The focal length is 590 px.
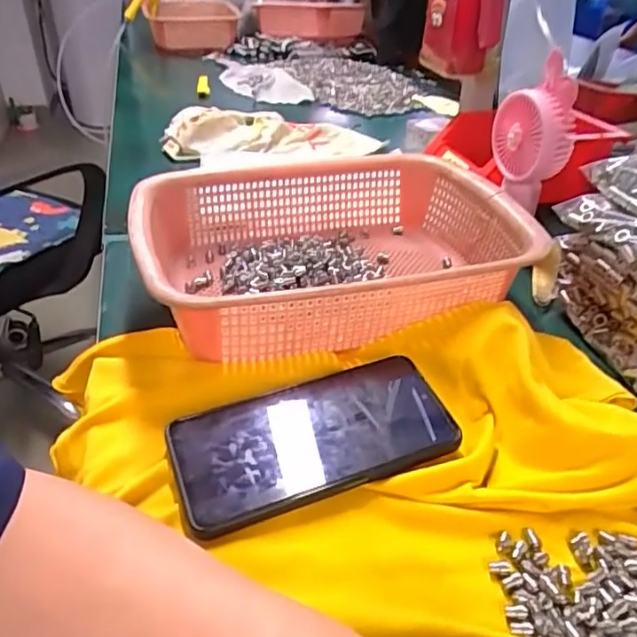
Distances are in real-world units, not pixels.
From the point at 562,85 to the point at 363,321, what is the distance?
0.886ft

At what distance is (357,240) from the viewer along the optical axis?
56.1 centimetres

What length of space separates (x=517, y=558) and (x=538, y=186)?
0.354 m

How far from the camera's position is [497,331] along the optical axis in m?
0.380

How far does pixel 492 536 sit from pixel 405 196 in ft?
1.153

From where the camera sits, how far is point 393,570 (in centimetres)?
29.4

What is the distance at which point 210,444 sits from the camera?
13.17 inches

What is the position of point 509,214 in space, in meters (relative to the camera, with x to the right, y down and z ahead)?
(0.154, -0.084, 0.471)

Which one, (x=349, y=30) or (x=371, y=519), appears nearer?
(x=371, y=519)

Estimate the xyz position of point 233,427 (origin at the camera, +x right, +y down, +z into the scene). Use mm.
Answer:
(-50, 64, 344)

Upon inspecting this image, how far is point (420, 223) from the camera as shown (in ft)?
1.884

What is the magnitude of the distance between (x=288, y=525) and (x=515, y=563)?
0.118 metres

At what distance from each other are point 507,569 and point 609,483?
8.3 cm

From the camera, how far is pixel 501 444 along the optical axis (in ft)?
1.186

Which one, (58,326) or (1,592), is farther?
(58,326)

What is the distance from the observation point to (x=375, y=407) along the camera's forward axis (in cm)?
35.7

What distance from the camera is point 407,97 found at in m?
1.010

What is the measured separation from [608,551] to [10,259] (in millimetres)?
1080

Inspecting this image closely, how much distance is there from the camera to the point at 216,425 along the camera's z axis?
0.344 metres

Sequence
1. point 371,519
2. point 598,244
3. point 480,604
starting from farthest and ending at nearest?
point 598,244 → point 371,519 → point 480,604

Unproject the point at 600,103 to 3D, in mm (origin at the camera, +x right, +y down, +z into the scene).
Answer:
(400, -305, 834)

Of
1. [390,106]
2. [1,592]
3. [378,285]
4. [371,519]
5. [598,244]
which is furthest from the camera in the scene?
[390,106]

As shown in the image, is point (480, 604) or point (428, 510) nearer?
point (480, 604)
